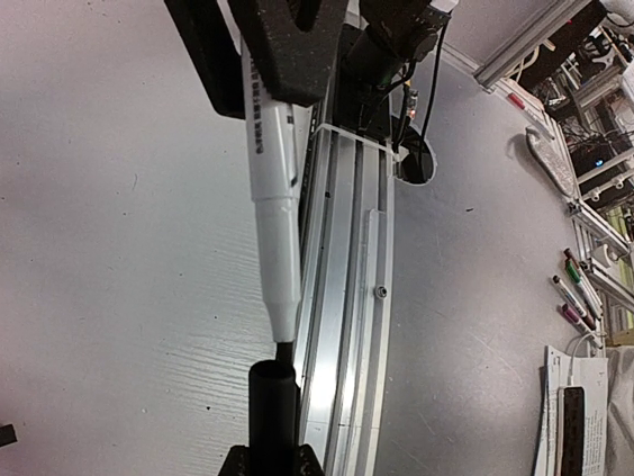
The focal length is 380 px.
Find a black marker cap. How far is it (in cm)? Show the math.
Position in the image: (273, 433)
Edges: (248, 434), (295, 434)
Span in the image = 295 - 248 = 47 px
Real span ~ 1.1 cm
Distance = focal length * real span / span in the image = 380 * 1.1 / 47 = 8.9 cm
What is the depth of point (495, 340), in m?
0.381
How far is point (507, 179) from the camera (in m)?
0.492
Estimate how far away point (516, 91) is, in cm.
63.3
